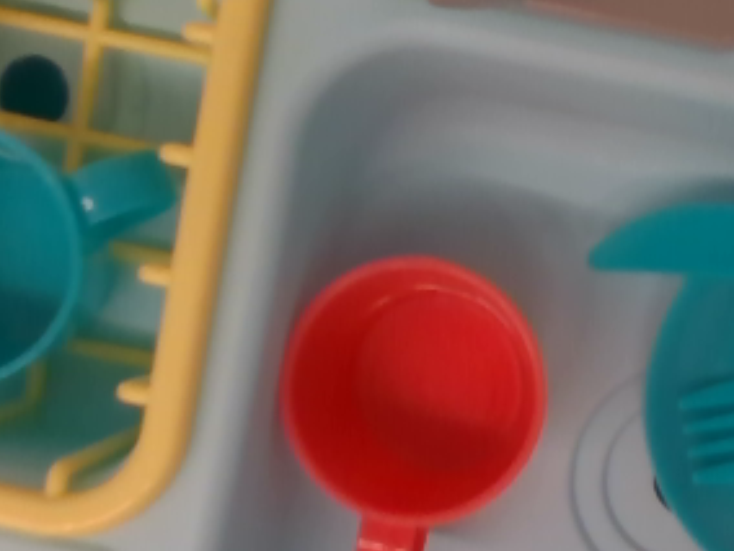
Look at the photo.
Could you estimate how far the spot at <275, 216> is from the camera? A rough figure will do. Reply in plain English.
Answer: 33 centimeters.
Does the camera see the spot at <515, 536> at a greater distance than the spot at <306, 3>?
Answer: Yes
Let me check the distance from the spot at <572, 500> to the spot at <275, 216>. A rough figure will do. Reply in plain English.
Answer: Roughly 11 centimeters in a straight line.
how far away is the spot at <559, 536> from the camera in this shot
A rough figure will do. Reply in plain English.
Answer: It's 38 centimeters away.
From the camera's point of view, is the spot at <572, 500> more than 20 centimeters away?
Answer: Yes
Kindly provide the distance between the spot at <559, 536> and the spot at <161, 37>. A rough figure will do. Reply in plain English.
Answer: Approximately 16 centimeters.
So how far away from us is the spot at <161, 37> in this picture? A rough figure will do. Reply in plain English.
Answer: Somewhere near 39 centimeters.
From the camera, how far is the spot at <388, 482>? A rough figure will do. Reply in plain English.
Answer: It's roughly 37 centimeters from the lens.
